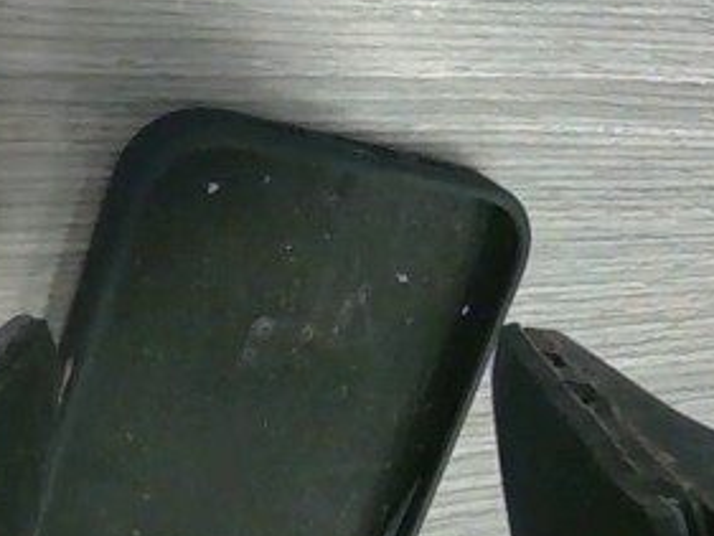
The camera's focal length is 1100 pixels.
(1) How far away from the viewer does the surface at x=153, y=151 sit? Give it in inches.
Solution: approx. 6.5 in
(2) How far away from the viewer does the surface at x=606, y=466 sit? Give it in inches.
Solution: approx. 4.2 in
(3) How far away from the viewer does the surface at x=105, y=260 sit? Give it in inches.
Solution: approx. 6.7 in
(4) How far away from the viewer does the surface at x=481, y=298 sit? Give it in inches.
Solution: approx. 8.1 in
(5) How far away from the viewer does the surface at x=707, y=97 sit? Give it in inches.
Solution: approx. 8.4 in
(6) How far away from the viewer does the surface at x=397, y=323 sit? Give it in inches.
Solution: approx. 7.9 in
